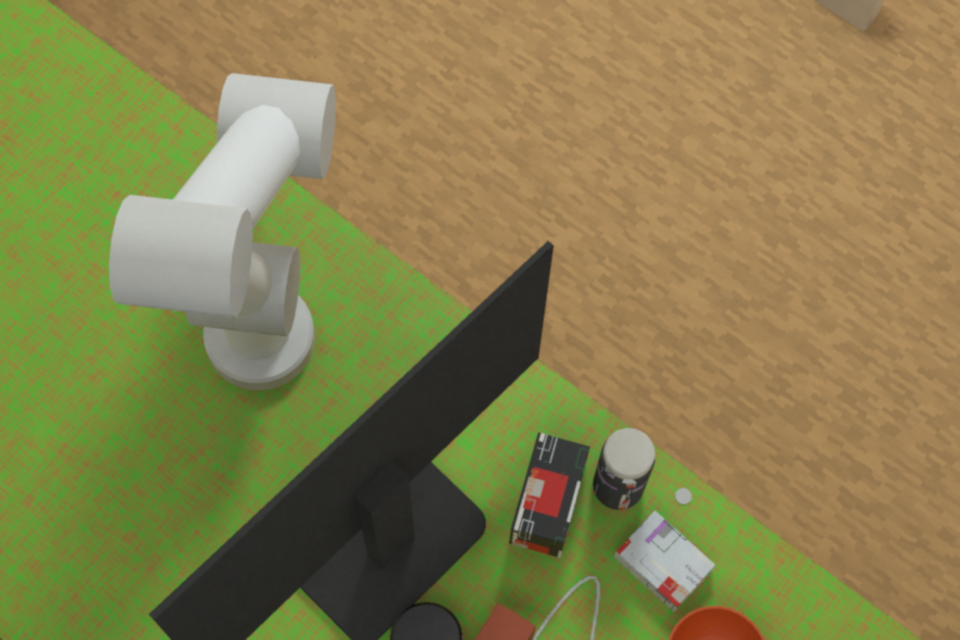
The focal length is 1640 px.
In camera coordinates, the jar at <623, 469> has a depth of 187 centimeters.
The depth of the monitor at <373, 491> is 171 centimeters.
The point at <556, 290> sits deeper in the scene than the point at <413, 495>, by 90 centimeters.
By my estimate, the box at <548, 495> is 193 centimeters from the camera.
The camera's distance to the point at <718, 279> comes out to 290 centimeters.
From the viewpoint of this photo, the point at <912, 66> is 307 centimeters away.
